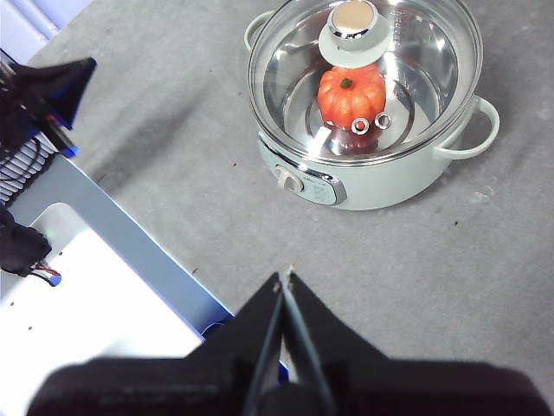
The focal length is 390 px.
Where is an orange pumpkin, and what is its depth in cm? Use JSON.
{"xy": [351, 96], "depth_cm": 43.5}
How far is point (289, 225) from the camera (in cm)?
50.9
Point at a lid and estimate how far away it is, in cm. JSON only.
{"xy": [363, 78], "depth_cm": 43.5}
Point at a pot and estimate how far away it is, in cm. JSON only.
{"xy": [372, 185], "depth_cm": 40.7}
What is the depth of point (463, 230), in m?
0.461
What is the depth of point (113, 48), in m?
0.697
